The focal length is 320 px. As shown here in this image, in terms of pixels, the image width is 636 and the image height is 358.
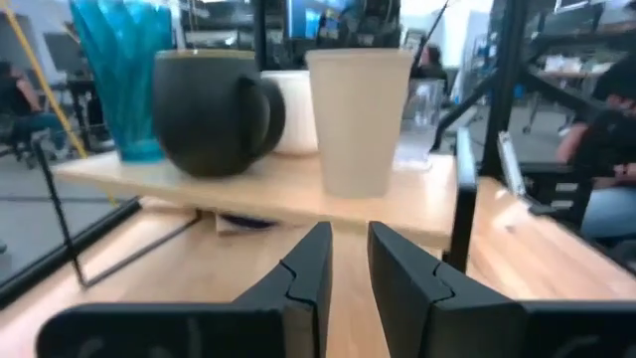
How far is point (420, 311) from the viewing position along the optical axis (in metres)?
0.06

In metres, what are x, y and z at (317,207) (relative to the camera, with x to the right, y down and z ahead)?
(-0.002, 0.018, 0.238)

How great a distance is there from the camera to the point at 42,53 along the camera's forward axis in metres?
4.21

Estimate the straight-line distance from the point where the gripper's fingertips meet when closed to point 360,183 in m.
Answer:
0.14

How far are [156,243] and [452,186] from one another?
0.42 metres

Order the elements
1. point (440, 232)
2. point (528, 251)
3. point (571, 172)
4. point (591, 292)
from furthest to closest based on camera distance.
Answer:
point (571, 172) > point (528, 251) > point (591, 292) > point (440, 232)

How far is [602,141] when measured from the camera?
29.77 inches

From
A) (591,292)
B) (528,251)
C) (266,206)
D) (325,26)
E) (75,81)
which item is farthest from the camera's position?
(75,81)

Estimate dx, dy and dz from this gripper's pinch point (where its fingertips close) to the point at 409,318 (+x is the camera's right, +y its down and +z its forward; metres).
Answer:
(0.009, 0.010, -0.041)

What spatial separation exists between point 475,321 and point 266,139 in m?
0.24

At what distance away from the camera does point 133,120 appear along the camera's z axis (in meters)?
0.34

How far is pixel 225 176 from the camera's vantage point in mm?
304

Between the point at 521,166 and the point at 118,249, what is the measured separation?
873mm

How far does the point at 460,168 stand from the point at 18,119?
4532 mm

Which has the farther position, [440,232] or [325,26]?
[325,26]

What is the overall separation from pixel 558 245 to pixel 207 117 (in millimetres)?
516

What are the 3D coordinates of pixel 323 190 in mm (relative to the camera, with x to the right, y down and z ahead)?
(2, 7, 271)

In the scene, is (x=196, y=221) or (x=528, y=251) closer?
(x=528, y=251)

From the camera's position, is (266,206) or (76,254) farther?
(76,254)

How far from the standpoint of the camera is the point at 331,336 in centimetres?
31.4

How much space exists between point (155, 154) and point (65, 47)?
17.449ft

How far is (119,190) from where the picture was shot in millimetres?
303

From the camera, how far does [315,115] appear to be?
250 millimetres

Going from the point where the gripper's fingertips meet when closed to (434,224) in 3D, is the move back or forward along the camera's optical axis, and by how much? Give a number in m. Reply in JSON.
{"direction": "forward", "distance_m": 0.101}

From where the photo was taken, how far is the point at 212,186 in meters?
0.28

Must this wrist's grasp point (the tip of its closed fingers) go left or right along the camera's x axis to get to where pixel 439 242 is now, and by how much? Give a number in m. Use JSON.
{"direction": "right", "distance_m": 0.064}

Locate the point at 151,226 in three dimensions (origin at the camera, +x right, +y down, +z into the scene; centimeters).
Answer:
(-28.0, 7.3, 53.0)
